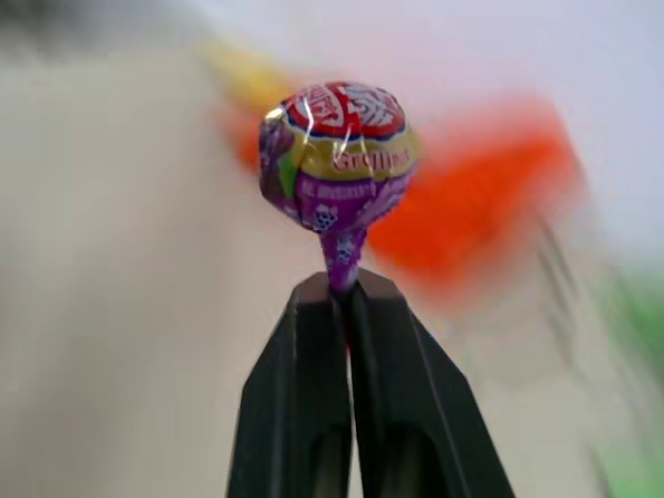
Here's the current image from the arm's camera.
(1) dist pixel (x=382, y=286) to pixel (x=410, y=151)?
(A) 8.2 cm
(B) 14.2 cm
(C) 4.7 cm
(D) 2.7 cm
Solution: (D) 2.7 cm
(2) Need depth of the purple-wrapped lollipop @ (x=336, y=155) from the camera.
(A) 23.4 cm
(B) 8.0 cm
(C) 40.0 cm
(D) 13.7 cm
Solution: (B) 8.0 cm
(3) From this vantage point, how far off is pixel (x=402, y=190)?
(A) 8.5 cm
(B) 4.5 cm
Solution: (A) 8.5 cm
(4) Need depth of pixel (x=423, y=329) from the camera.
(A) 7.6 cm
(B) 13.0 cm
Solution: (A) 7.6 cm
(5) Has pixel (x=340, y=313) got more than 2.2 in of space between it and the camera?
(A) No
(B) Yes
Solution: (B) Yes
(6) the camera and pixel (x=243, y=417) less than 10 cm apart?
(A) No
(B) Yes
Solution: (B) Yes
